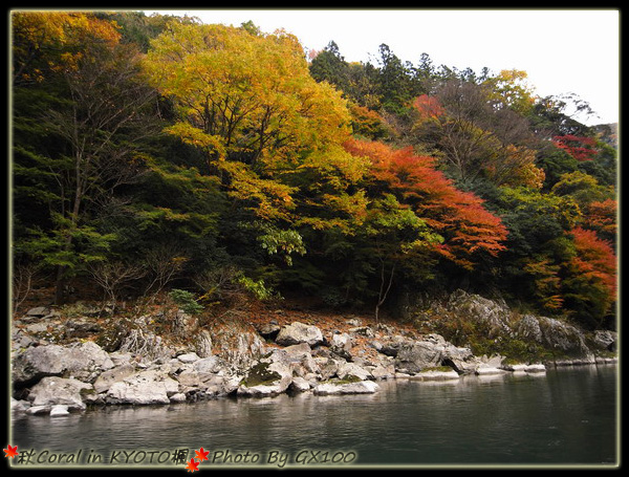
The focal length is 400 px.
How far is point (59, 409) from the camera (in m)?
7.770
